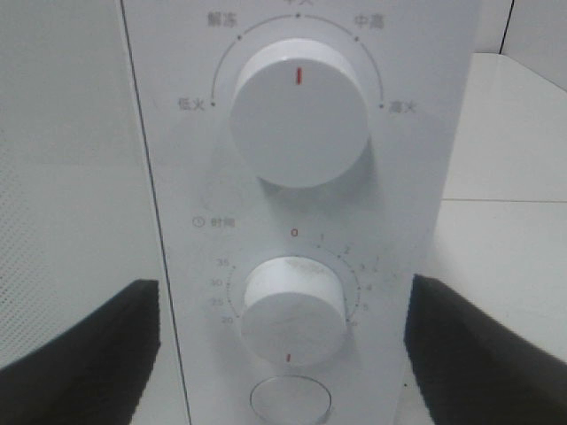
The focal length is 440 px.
- how much sideways and how much vertical for the gripper to target the round button
- Move 0.004 meters to the right and 0.080 meters down to align with the round button.
- distance camera the round button
- I'd estimate 0.193 meters.
- Lateral offset, tool tip to the timer knob?
- Looks like 0.004 meters to the right.
- How far should the end effector advance along its axis to be level with the timer knob?
- I'd say 0.020 meters.
